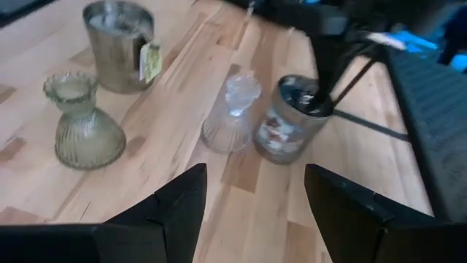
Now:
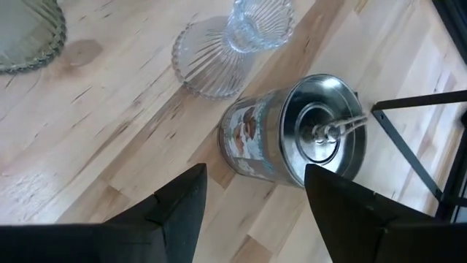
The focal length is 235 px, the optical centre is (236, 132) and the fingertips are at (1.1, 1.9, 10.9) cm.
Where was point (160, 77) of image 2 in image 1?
[182, 141]
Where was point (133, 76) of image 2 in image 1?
[167, 146]
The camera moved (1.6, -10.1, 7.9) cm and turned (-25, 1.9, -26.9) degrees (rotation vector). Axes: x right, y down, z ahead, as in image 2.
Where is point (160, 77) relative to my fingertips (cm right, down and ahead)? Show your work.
In image 1: (182, 141)
Lens distortion: small
With the camera's turn undone = (182, 141) rotated by (25, -1.9, 26.9) degrees = (195, 5)
Parallax in y = 5 - 77 = -72 px
Pixels from centre = 5 - 132 = -127 px
Depth = (focal length · move down - pixels from centre · move ahead) / parallax = (235 · (-10.1) - (-127) · 7.9) / (-72) = (-2373.5 - (-1003.3)) / (-72) = -1370.2 / (-72) = 19.0 cm
Right of the camera = (x - centre x) · depth / focal length = (160 - 236) · 19.0 / 235 = -6.1 cm
Down from the camera = (y - centre y) · depth / focal length = (77 - 132) · 19.0 / 235 = -4.4 cm
From the fingertips = (right, down, depth) - fingertips = (-6.1, -4.4, 19.0) - (1.1, 1.9, 10.9) = (-7.2, -6.3, 8.1) cm
Is that point where the fingertips would close? no
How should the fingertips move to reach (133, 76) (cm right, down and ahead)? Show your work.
In image 1: (167, 146)
Lens distortion: small
With the camera's turn undone = (167, 146) rotated by (25, -1.9, 26.9) degrees = (178, 2)
Parallax in y = 2 - 76 = -74 px
Pixels from centre = 2 - 132 = -130 px
Depth = (focal length · move down - pixels from centre · move ahead) / parallax = (235 · (-10.1) - (-130) · 7.9) / (-74) = (-2373.5 - (-1027)) / (-74) = -1346.5 / (-74) = 18.2 cm
Right of the camera = (x - centre x) · depth / focal length = (133 - 236) · 18.2 / 235 = -8.0 cm
Down from the camera = (y - centre y) · depth / focal length = (76 - 132) · 18.2 / 235 = -4.3 cm
From the fingertips = (right, down, depth) - fingertips = (-8.0, -4.3, 18.2) - (1.1, 1.9, 10.9) = (-9.1, -6.2, 7.3) cm
Is that point where the fingertips would close? no
